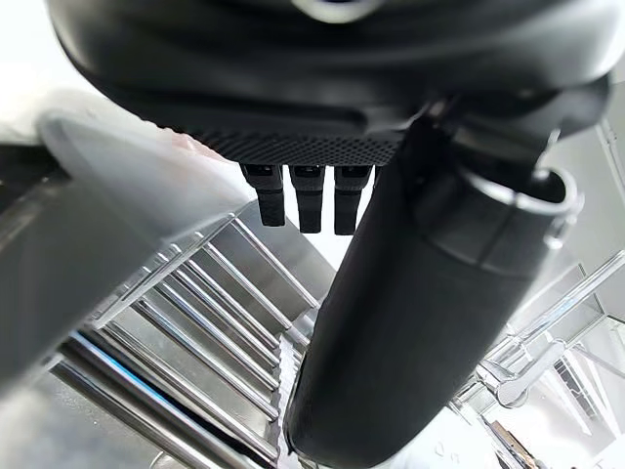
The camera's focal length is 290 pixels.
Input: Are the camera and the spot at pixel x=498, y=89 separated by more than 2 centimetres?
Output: yes
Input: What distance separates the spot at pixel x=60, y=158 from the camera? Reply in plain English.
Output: The spot at pixel x=60, y=158 sits about 9.3 centimetres away.
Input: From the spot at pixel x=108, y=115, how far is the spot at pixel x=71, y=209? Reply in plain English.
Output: 6.3 centimetres
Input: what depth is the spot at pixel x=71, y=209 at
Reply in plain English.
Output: The spot at pixel x=71, y=209 sits about 9.4 centimetres away.
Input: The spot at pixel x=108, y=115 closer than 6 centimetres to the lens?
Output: no
